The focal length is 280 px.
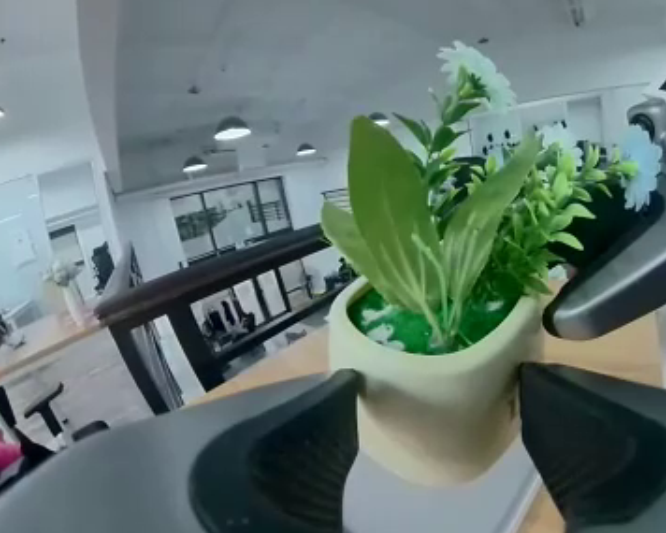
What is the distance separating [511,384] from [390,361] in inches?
1.78

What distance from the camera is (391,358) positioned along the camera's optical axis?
0.090 meters

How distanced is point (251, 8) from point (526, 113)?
20.469ft

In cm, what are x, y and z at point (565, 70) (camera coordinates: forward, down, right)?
(322.9, -367.9, 401.2)

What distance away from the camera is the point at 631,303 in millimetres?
76

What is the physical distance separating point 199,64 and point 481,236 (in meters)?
5.354

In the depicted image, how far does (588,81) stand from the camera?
9.955ft

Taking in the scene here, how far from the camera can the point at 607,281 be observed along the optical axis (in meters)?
0.083

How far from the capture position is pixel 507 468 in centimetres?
28.0

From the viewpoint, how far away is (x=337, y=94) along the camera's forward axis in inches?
242.19

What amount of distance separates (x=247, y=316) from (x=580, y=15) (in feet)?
32.953

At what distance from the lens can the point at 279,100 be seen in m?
5.977

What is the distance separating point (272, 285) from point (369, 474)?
27.669 ft

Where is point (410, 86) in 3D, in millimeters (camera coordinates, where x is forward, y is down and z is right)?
(5209, -3866, 1446)

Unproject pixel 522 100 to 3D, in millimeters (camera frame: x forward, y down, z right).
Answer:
(4179, -3396, 3604)

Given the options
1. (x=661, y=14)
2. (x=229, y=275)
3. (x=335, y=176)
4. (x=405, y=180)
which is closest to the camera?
(x=405, y=180)

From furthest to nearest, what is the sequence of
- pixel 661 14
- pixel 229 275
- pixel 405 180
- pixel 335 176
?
pixel 335 176 > pixel 661 14 > pixel 229 275 > pixel 405 180

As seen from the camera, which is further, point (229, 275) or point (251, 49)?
point (251, 49)

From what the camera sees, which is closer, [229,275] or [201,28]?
[229,275]

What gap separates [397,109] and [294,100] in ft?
7.890

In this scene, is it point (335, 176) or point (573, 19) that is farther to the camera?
point (335, 176)

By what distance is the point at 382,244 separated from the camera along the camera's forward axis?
9.4 centimetres

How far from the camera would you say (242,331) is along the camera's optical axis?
316.96 inches
